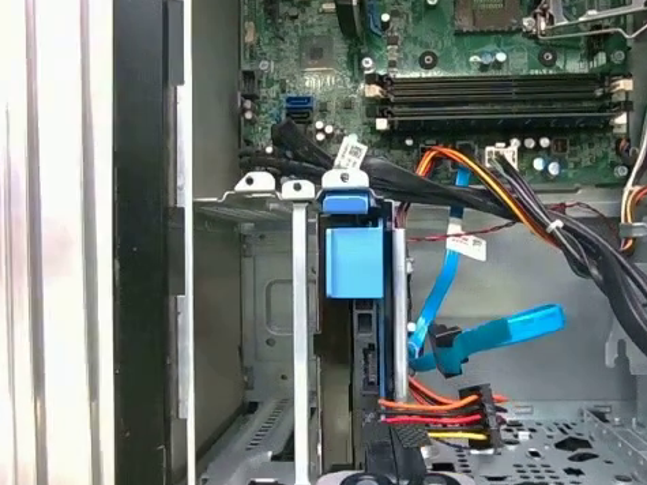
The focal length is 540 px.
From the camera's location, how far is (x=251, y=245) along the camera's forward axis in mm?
363

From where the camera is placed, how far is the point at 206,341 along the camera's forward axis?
280 millimetres

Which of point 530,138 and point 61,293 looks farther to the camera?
point 61,293

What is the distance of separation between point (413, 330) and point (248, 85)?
18.5 cm

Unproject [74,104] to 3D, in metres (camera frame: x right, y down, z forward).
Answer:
(-0.174, -0.097, 0.386)

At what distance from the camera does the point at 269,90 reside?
1.145 feet

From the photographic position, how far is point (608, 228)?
32.9cm

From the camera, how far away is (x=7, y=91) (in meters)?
0.392

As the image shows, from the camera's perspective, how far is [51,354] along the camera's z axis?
1.263 feet

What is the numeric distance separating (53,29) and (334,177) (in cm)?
29.8

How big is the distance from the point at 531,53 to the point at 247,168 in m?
0.191

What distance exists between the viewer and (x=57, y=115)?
1.272 ft

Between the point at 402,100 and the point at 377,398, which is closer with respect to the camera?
the point at 377,398

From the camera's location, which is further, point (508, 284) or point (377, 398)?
point (508, 284)

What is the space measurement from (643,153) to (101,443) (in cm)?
40.2

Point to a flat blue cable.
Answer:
[501,331]

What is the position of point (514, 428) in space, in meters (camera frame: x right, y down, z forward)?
(0.118, 0.115, 0.326)

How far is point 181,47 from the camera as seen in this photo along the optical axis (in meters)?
0.199
